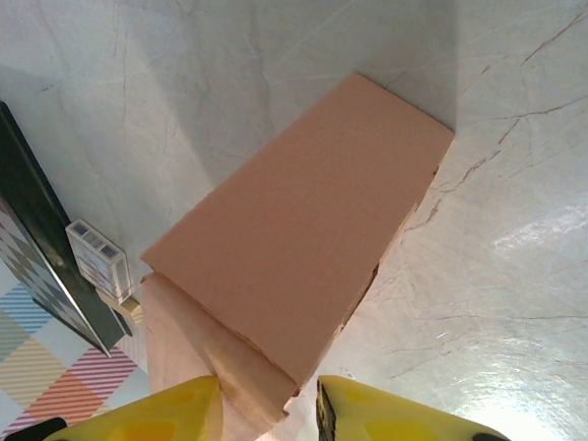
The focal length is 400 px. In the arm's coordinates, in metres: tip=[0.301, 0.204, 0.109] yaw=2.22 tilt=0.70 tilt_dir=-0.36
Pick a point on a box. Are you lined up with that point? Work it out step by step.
Box: pixel (269, 264)
Going straight down, the gripper lands at: (269, 395)
Offset right in the picture ≈ -0.012 m
Offset up in the picture ≈ 0.022 m
Picture right, in the arm's axes = (cos(yaw), sin(yaw)) = (cos(2.22), sin(2.22)) = (-0.605, 0.797)
Picture up, in the arm's axes = (-sin(yaw), cos(yaw)) = (-0.797, -0.605)
Move = offset right · picture right + offset up · picture up = -0.012 · (-0.605, 0.797) + 0.022 · (-0.797, -0.605) = (-0.010, -0.023) m
New position = tip + move = (0.301, 0.204) + (-0.010, -0.023) = (0.291, 0.181) m
Distance to move = √((-0.010)² + (-0.023)²) = 0.025 m
Lined up (within 0.02 m)? 0.025 ≥ 0.02, so no
